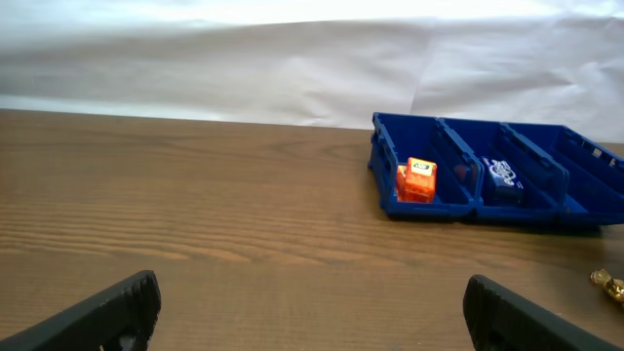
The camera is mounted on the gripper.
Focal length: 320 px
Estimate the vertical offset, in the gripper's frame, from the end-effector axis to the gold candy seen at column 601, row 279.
Down: 6.4 inches.
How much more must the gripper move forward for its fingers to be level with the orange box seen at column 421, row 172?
11.7 inches.
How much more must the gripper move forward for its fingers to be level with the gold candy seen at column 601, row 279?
7.4 inches.
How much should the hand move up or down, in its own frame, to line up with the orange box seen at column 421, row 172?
Down: 3.9 inches.
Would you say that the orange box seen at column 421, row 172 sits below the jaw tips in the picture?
No.
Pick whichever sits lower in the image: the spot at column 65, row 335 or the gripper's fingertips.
The spot at column 65, row 335.
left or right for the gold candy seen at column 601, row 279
Right.
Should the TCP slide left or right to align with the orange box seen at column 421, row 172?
Right.
